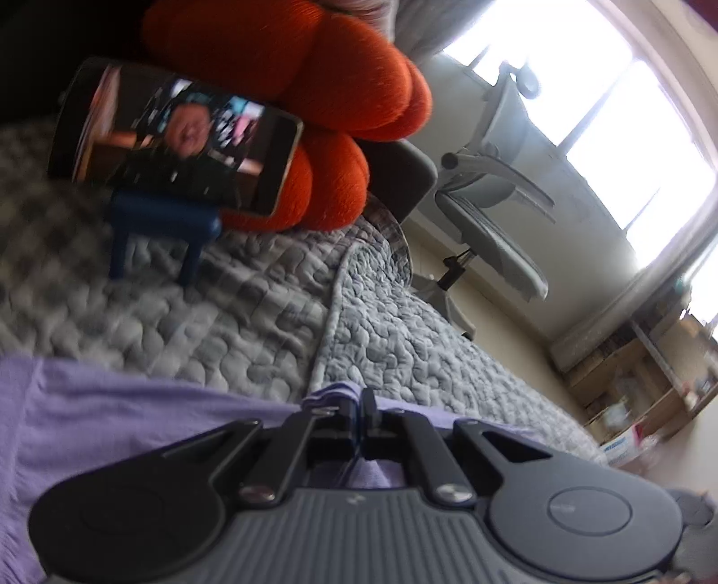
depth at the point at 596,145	153.6cm
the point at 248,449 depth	8.0cm
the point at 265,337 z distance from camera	22.6cm
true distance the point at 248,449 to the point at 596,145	243.3cm
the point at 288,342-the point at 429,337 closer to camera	The point at 288,342
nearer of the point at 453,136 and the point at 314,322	The point at 314,322
